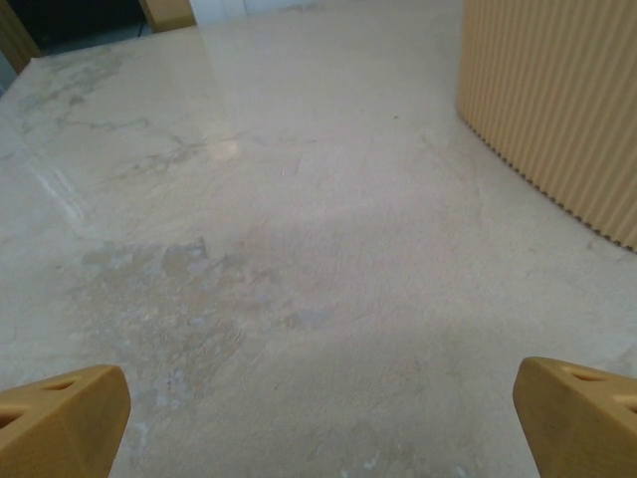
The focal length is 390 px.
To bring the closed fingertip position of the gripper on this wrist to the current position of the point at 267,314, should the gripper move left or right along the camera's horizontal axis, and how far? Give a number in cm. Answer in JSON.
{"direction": "left", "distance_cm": 2.3}

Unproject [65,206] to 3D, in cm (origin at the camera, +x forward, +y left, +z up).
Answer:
(25.4, 16.5, 2.0)

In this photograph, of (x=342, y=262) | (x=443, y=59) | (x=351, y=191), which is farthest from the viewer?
(x=443, y=59)

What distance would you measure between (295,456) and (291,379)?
0.028 meters

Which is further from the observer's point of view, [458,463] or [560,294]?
[560,294]

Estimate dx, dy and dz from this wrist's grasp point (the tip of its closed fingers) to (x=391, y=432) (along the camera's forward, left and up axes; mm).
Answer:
(45, -27, -36)

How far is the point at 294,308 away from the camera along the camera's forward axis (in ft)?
0.586

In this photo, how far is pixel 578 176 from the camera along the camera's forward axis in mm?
180

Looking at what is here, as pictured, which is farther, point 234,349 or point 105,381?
point 234,349

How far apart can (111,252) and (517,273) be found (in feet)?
0.696

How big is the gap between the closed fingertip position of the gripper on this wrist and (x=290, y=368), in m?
0.070

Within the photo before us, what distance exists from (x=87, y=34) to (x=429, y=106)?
2.949 m

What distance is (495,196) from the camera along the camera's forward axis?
0.675 feet

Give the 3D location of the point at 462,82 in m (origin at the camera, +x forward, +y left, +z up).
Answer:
(0.240, -0.092, 0.096)

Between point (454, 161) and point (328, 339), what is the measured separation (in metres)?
0.132

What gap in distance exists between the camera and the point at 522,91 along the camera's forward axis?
0.190 m

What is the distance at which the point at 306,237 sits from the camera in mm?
206

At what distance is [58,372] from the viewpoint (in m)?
0.174

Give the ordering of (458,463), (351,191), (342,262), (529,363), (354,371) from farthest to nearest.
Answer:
(351,191), (342,262), (354,371), (458,463), (529,363)

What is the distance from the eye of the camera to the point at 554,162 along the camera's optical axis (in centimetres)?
18.9

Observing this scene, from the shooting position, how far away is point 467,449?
0.132m

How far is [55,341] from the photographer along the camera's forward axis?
18.6 centimetres

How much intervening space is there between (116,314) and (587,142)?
233 mm

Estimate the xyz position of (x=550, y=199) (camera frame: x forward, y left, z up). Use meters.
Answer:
(0.199, -0.122, 0.019)

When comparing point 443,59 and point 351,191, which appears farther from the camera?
point 443,59

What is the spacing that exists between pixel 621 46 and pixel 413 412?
153 millimetres

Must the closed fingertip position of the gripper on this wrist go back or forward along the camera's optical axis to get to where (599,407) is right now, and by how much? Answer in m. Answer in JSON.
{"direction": "back", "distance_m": 0.029}
